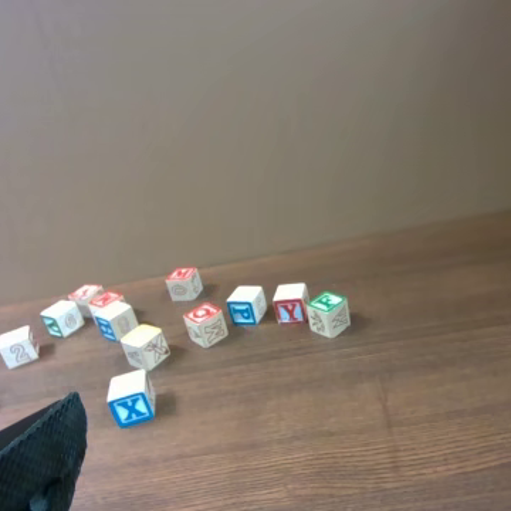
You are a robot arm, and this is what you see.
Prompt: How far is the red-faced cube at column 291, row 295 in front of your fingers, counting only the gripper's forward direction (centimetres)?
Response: Still 33.2 cm.

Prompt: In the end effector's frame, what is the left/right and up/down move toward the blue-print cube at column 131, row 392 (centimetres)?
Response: Go 14.2 cm left and 18.1 cm down.

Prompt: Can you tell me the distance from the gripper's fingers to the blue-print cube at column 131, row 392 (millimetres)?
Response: My estimate: 314 mm.

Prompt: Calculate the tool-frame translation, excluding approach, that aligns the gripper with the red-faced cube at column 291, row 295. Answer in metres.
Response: Move 0.019 m left and 0.159 m down.

